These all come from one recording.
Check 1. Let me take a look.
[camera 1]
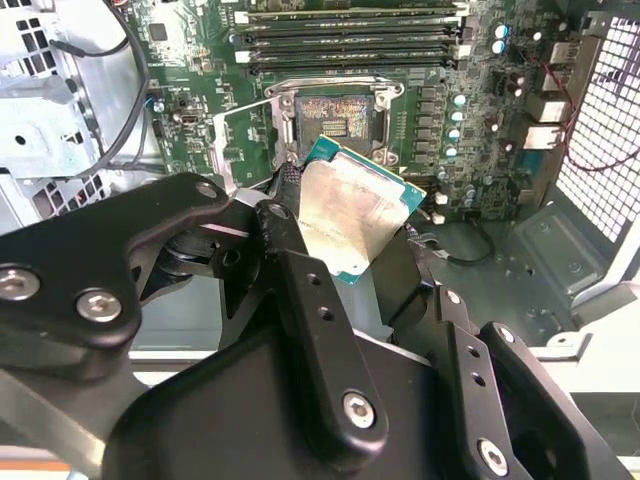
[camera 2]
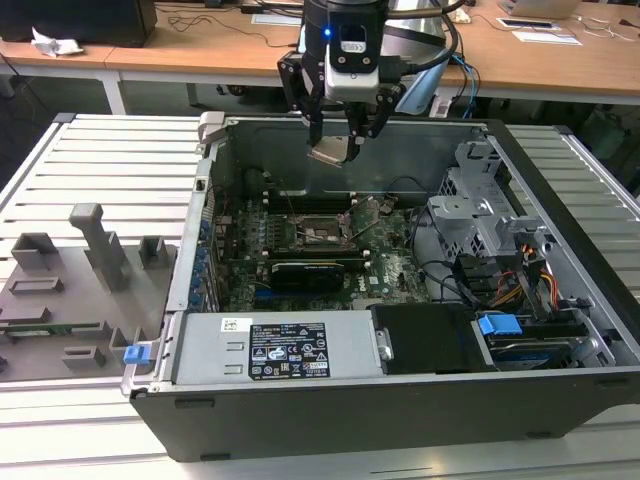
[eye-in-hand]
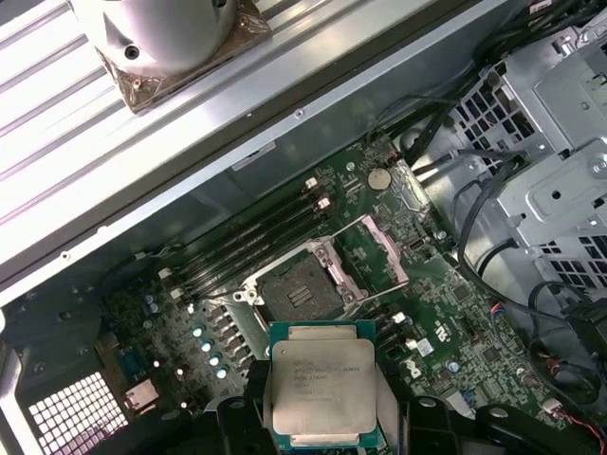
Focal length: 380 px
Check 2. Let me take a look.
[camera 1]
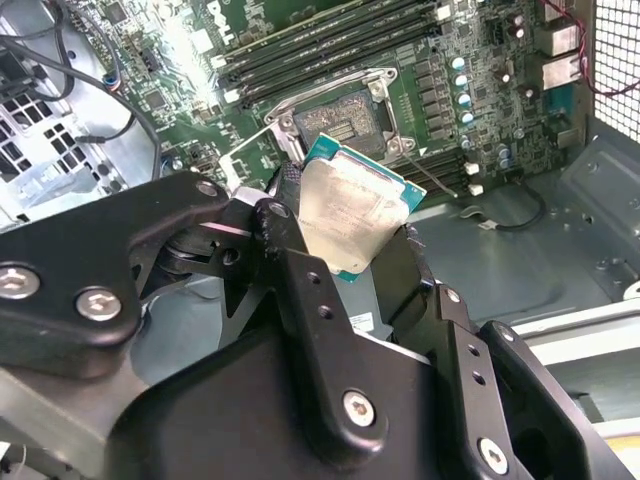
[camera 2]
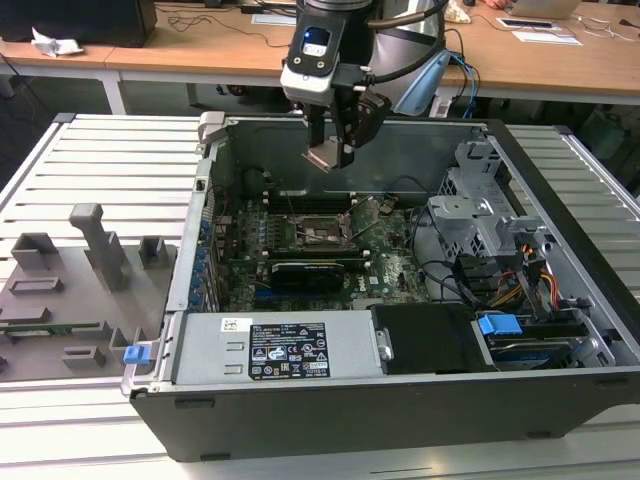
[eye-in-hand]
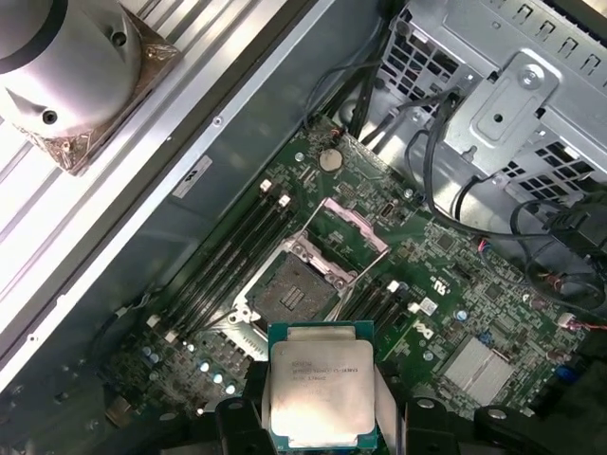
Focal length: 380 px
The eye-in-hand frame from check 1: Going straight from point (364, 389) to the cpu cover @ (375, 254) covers 0.189 m.
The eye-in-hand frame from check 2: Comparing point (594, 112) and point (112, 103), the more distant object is point (112, 103).
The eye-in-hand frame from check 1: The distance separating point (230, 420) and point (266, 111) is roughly 0.142 m.
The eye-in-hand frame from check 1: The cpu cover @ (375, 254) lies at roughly 0.332 m from the camera.
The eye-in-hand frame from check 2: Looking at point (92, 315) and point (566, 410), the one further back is point (566, 410).
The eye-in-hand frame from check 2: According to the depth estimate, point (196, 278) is 0.327 m from the camera.
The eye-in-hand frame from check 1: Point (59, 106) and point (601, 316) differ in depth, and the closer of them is point (601, 316).
